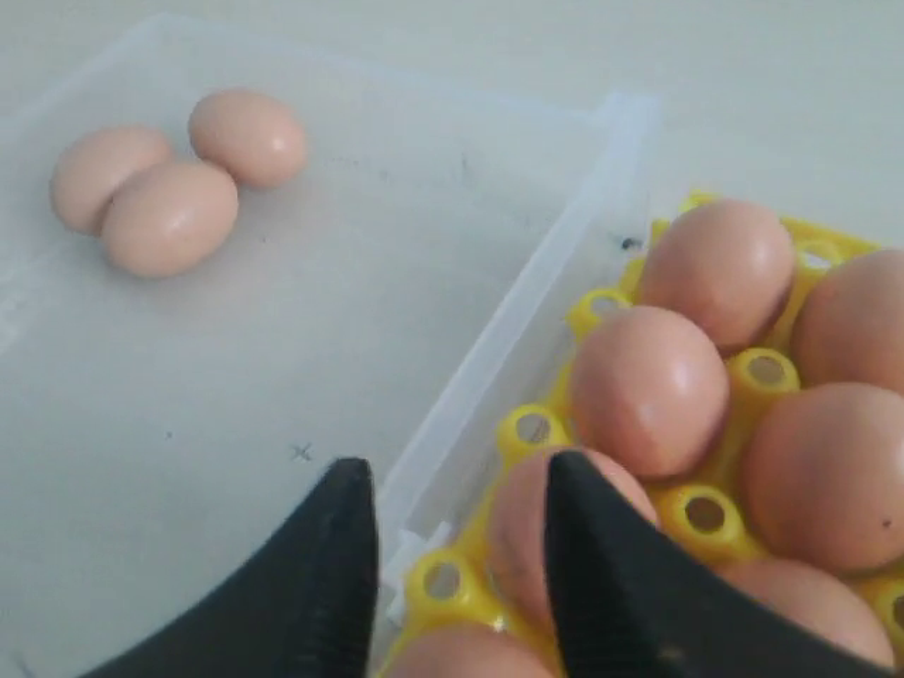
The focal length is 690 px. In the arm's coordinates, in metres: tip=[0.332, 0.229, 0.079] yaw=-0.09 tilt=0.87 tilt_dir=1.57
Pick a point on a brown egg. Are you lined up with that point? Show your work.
Brown egg: at (647, 373)
Going straight down, the gripper lands at: (476, 562)
Offset right in the image ≈ 0.044 m
Offset up in the image ≈ 0.042 m
Image right, in the arm's axes = (cos(yaw), sin(yaw)) = (cos(-0.09), sin(-0.09)) = (0.996, -0.090)
Image up, in the arm's axes = (-sin(yaw), cos(yaw)) = (0.090, 0.996)
Move = offset right * image right + offset up * image up = 0.044 * (0.996, -0.090) + 0.042 * (0.090, 0.996) = (0.048, 0.038) m
Target = tip + move = (0.332, 0.229) + (0.048, 0.038) = (0.380, 0.267) m
Distance to move = sqrt(0.048^2 + 0.038^2) = 0.061 m
Lined up (within 0.02 m)? 0.061 >= 0.02, so no
